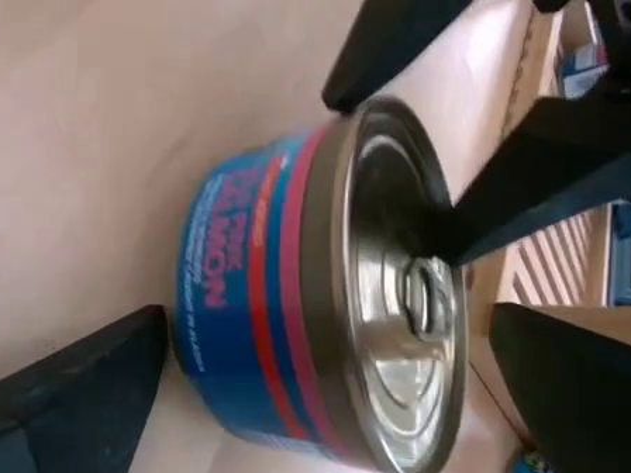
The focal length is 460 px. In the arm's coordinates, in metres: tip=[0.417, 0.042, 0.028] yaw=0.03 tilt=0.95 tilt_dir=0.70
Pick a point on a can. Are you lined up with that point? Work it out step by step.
Can: pixel (323, 347)
Where the gripper would land if lowered vertically: (325, 330)
Error right in the picture ≈ -0.021 m
Error up in the picture ≈ -0.003 m
Picture right, in the arm's axes = (cos(yaw), sin(yaw)) = (cos(0.03), sin(0.03)) = (1.000, 0.030)
Picture up, in the arm's axes = (-sin(yaw), cos(yaw)) = (-0.030, 1.000)
Move = error right × picture right + error up × picture up = -0.021 × (1.000, 0.030) + (-0.003) × (-0.030, 1.000) = (-0.021, -0.004) m
Target = tip + move = (0.417, 0.042) + (-0.021, -0.004) = (0.396, 0.038) m
Length of the move = √((-0.021)² + (-0.004)²) = 0.021 m
Lined up (within 0.02 m)? 0.021 ≥ 0.02, so no
